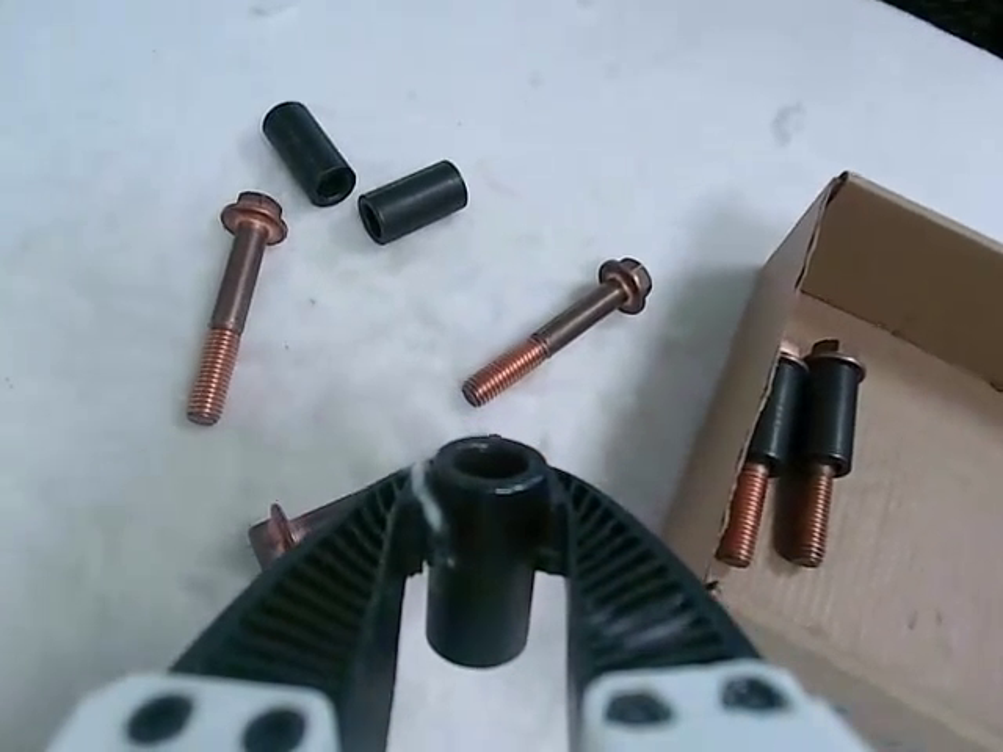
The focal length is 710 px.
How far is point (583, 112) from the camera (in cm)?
29.9
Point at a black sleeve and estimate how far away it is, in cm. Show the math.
Position in the image: (489, 572)
Opposite edges: (481, 435), (506, 663)
Apparent span = sqrt((506 - 481)^2 + (663 - 435)^2) = 229 px
Physical span ≈ 4.2 cm
Depth = focal length * physical span / apparent span = 710 * 4.2 / 229 = 13.0 cm
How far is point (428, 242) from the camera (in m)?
0.249
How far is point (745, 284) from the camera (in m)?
0.270
